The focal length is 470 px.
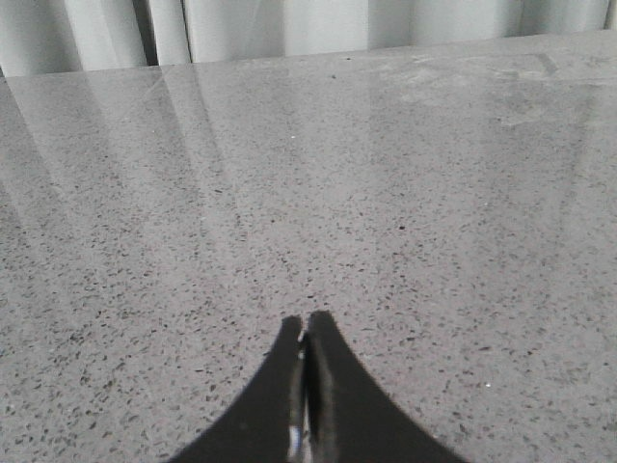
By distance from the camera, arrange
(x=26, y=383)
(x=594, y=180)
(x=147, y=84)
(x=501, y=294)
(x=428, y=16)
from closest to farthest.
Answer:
1. (x=26, y=383)
2. (x=501, y=294)
3. (x=594, y=180)
4. (x=147, y=84)
5. (x=428, y=16)

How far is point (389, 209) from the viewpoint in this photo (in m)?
0.278

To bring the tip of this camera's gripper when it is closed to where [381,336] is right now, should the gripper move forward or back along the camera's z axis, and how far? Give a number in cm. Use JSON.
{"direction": "forward", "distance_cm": 7.9}

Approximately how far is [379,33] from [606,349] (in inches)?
20.42

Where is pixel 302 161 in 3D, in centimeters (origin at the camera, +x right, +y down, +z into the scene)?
(-0.2, -4.3, 34.5)

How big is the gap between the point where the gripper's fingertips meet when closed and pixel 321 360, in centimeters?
2.8

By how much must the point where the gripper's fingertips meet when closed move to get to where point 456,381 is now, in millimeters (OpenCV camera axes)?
(52, 27, 58)

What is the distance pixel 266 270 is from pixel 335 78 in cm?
33.5

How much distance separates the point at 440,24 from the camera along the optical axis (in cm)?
60.8

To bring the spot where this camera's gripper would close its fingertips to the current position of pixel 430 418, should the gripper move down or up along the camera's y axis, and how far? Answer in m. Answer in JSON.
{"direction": "down", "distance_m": 0.035}

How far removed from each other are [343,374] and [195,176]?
0.275 m

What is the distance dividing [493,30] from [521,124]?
1.006ft

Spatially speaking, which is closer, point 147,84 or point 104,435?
point 104,435

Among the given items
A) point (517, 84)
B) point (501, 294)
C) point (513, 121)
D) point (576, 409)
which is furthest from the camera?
point (517, 84)

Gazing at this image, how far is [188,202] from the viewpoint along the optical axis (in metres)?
0.306

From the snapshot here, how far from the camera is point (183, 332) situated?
20.7 centimetres

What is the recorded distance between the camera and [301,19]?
0.608 meters

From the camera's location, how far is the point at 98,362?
0.197 meters

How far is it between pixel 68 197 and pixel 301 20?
0.401 metres

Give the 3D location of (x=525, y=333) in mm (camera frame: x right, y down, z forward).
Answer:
(88, 45, 191)

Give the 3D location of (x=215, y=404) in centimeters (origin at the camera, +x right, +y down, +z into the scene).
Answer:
(-3.3, 6.7, 17.4)

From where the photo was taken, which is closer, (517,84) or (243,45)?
(517,84)

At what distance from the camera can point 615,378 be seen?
0.557ft

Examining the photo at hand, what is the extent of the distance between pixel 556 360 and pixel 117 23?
2.007 feet

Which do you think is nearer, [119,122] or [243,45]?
[119,122]

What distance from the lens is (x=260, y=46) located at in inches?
24.66

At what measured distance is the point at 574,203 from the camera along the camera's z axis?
26.8 centimetres
